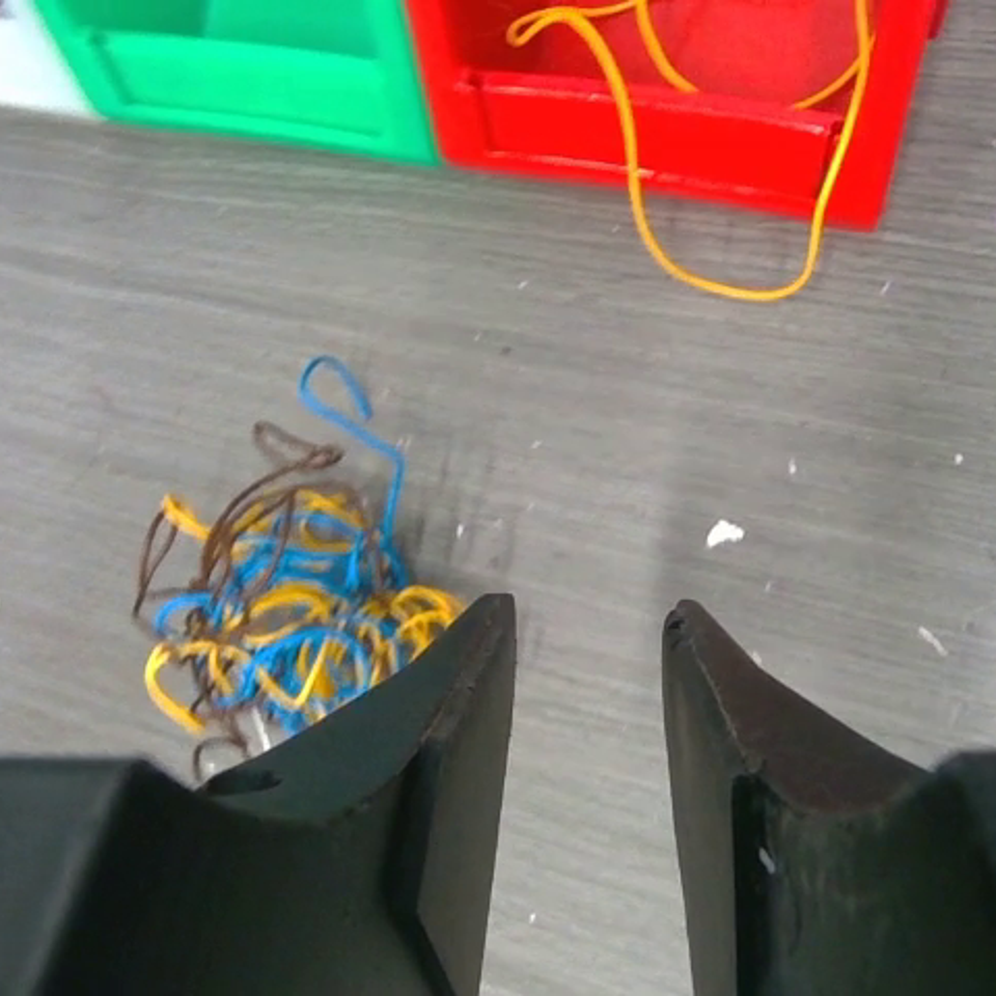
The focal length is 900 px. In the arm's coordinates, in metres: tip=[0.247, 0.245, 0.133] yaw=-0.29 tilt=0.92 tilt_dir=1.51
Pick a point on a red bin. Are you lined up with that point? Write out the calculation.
Red bin: pixel (731, 146)
Spot straight below the gripper: (704, 573)
Error right in the picture ~ 0.014 m
Error up in the picture ~ 0.107 m
Picture right, in the arm's axes = (cos(yaw), sin(yaw)) = (cos(-0.29), sin(-0.29)) = (0.958, -0.286)
Picture up, in the arm's axes = (-sin(yaw), cos(yaw)) = (0.286, 0.958)
Move = error right * picture right + error up * picture up = 0.014 * (0.958, -0.286) + 0.107 * (0.286, 0.958) = (0.044, 0.099) m
New position = tip + move = (0.247, 0.245) + (0.044, 0.099) = (0.291, 0.344) m
Distance to move = sqrt(0.044**2 + 0.099**2) = 0.108 m
Lined up (within 0.02 m)? 0.108 >= 0.02, so no
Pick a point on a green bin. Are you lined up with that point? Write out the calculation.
Green bin: pixel (285, 71)
Spot straight below the gripper: (704, 573)
Error right in the picture ~ -0.109 m
Error up in the picture ~ 0.140 m
Picture right, in the arm's axes = (cos(yaw), sin(yaw)) = (cos(-0.29), sin(-0.29)) = (0.958, -0.286)
Picture up, in the arm's axes = (-sin(yaw), cos(yaw)) = (0.286, 0.958)
Move = error right * picture right + error up * picture up = -0.109 * (0.958, -0.286) + 0.140 * (0.286, 0.958) = (-0.064, 0.165) m
New position = tip + move = (0.247, 0.245) + (-0.064, 0.165) = (0.183, 0.410) m
Distance to move = sqrt((-0.064)**2 + 0.165**2) = 0.177 m
Lined up (within 0.02 m)? 0.177 >= 0.02, so no
